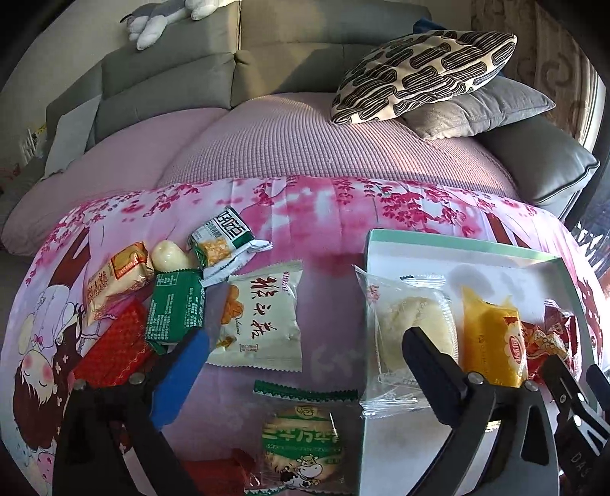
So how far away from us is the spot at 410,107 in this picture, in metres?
I'd estimate 0.338 m.
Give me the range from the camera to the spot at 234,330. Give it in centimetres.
I'd estimate 15.3 cm.
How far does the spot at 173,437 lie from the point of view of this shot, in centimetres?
I'd say 11.6 cm.
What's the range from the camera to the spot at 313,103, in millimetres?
Somewhere near 480 mm.
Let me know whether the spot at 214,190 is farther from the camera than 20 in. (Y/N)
N
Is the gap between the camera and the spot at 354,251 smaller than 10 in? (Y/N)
Y
